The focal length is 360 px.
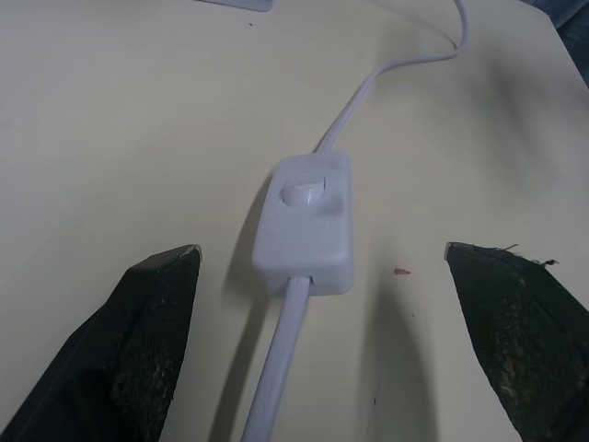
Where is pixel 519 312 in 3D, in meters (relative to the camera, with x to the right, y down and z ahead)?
(0.044, 0.018, 0.070)

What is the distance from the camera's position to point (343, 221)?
0.102 metres

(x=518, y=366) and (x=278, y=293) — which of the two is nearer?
(x=518, y=366)

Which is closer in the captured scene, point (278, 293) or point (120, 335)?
point (120, 335)

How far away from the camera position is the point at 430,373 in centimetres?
10.8

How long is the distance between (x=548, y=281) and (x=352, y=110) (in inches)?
5.39

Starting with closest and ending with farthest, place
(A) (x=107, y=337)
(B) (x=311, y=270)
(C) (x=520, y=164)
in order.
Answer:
(A) (x=107, y=337) → (B) (x=311, y=270) → (C) (x=520, y=164)

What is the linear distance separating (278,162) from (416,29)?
204 mm

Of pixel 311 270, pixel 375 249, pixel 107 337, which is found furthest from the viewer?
pixel 375 249

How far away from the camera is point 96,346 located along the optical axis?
0.060m

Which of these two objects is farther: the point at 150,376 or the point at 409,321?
the point at 409,321

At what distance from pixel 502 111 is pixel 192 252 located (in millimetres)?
228

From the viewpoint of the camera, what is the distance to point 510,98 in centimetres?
25.0

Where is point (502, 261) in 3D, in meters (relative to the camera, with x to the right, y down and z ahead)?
(0.045, 0.008, 0.078)

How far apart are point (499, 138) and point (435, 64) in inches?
2.91

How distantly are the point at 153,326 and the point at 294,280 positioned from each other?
0.037m

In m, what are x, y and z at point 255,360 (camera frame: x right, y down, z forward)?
(-0.011, 0.039, 0.102)

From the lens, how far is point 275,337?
0.083m

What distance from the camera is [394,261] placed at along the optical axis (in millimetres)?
128

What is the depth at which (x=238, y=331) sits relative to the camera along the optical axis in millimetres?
106

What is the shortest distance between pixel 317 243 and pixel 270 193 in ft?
0.087

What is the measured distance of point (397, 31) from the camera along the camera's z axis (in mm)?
267

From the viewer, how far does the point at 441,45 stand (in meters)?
0.274
